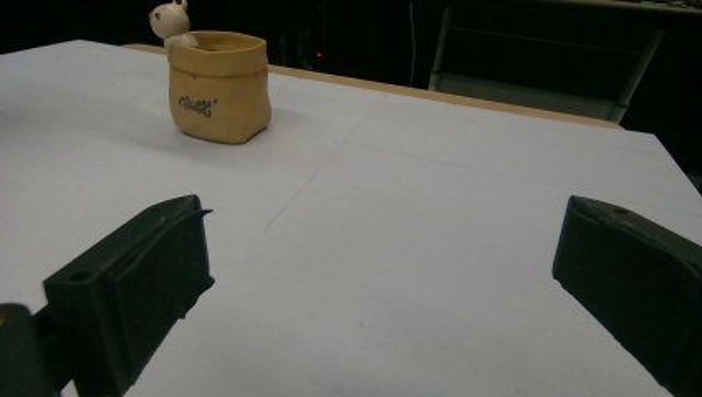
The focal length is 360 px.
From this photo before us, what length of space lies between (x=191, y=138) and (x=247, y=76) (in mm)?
77

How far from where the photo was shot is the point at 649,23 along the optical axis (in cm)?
95.7

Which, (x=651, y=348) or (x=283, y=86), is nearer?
(x=651, y=348)

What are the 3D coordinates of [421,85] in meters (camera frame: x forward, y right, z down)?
(1.717, 0.340, -0.541)

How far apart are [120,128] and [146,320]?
316 mm

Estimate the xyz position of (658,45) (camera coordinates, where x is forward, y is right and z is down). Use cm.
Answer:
(126.2, 108.6, -54.0)

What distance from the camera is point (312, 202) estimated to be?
24.2cm

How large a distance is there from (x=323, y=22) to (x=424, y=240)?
1.980m

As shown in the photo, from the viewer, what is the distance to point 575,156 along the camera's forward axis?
0.319 m

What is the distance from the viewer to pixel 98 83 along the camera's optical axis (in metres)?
0.413

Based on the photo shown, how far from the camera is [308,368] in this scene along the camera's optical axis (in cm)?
14.7

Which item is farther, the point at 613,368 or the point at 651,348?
the point at 613,368

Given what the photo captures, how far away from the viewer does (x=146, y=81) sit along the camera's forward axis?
42.7 centimetres

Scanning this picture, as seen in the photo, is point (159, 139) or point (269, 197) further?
point (159, 139)

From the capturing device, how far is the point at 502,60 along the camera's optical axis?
5.041 feet

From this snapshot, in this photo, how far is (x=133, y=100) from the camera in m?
0.376

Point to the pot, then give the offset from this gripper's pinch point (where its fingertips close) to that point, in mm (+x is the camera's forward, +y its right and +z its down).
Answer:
[219, 88], offset (164, -110, -91)
